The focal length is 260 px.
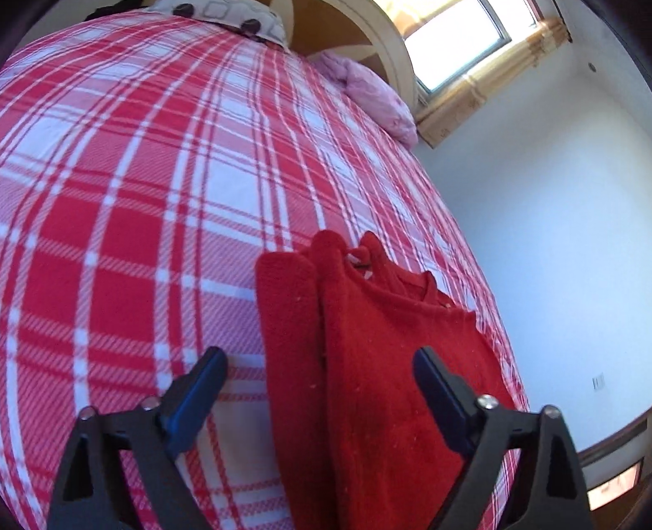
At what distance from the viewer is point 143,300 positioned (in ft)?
0.320

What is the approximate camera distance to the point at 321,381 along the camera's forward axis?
99mm

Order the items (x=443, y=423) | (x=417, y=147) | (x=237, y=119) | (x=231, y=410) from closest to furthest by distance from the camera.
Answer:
1. (x=443, y=423)
2. (x=231, y=410)
3. (x=237, y=119)
4. (x=417, y=147)

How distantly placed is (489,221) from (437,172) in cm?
63.0

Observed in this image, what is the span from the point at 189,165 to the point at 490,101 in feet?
7.122

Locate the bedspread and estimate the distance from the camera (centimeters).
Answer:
[130, 195], 11.4 centimeters

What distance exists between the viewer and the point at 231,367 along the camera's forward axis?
0.367 feet

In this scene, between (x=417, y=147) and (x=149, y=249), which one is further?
(x=417, y=147)

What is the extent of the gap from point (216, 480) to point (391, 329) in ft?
0.524

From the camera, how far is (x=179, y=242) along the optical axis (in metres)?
0.125

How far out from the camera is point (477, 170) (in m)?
1.735

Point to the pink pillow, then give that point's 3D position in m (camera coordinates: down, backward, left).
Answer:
(376, 99), at (-0.725, -0.934, -0.225)

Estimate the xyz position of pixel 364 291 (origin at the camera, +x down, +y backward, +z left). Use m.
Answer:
(0.019, -0.182, -0.028)

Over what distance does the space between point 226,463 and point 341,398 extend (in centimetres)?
6.2

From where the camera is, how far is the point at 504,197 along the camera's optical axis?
1.536 metres

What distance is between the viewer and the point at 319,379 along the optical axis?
0.325ft

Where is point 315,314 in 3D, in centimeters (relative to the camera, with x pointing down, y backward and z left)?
(2.1, -10.9, 0.5)

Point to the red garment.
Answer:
(380, 371)

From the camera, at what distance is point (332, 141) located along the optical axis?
16.14 inches

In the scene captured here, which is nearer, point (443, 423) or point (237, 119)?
point (443, 423)
